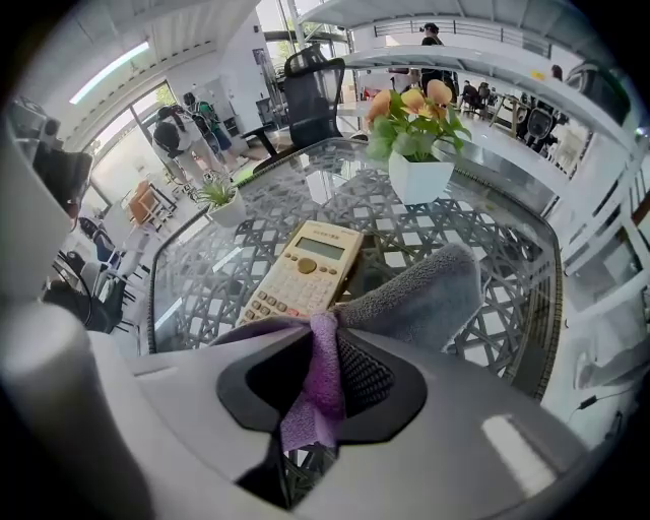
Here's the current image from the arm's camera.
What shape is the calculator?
The calculator is rectangular.
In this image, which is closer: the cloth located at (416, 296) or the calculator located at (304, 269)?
the cloth
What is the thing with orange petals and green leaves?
A potted flower plant
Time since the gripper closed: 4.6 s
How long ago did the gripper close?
The gripper closed 4.6 s ago.
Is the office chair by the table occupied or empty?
Empty
